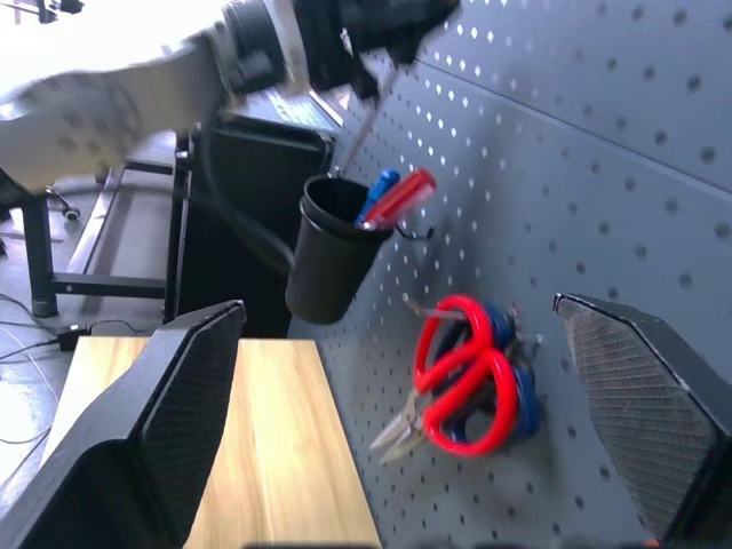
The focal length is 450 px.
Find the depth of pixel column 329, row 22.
247 mm
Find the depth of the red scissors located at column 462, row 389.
256 mm
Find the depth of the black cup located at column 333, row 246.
352 mm
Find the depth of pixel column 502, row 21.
311 mm
